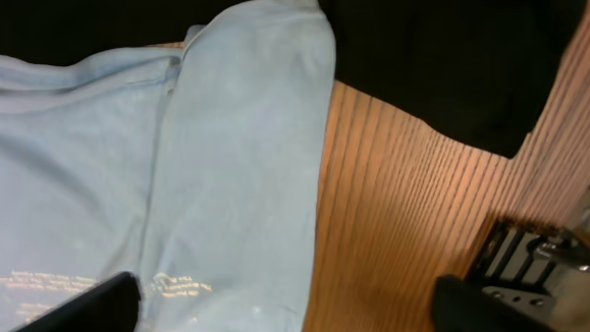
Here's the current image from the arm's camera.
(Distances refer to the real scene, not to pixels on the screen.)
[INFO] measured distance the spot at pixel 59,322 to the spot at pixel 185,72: 21.1 centimetres
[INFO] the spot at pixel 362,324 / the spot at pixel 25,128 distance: 36.5 centimetres
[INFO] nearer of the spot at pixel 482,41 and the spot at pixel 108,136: the spot at pixel 482,41
